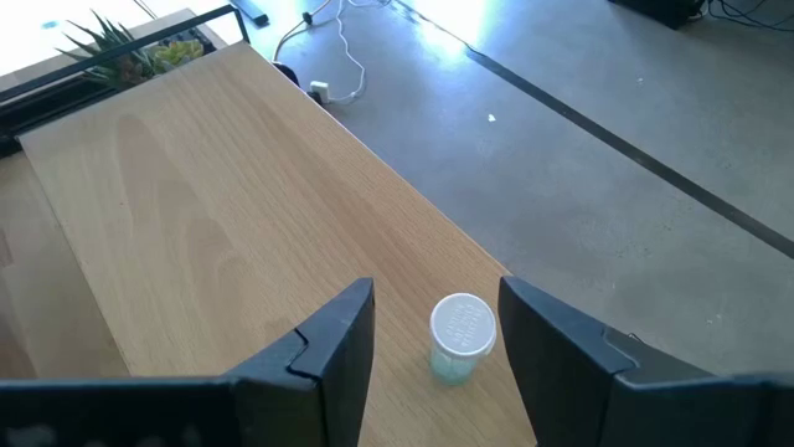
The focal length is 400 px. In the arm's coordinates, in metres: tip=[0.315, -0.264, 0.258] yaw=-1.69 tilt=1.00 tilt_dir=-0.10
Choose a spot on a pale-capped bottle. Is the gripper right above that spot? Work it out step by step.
Pale-capped bottle: at (462, 335)
Spot straight below the gripper: (430, 398)
Gap right in the image ≈ 0.011 m
Gap up in the image ≈ 0.008 m
Image right, in the arm's axes = (cos(yaw), sin(yaw)) = (cos(-1.69), sin(-1.69)) = (-0.119, -0.993)
Image up, in the arm's axes = (-sin(yaw), cos(yaw)) = (0.993, -0.119)
Move = gap right * image right + gap up * image up = 0.011 * (-0.119, -0.993) + 0.008 * (0.993, -0.119) = (0.007, -0.012) m
Target = tip + move = (0.315, -0.264) + (0.007, -0.012) = (0.322, -0.276) m
Length of the move = sqrt(0.007^2 + (-0.012)^2) = 0.014 m
Lined up (within 0.02 m)? 0.014 < 0.02, so yes
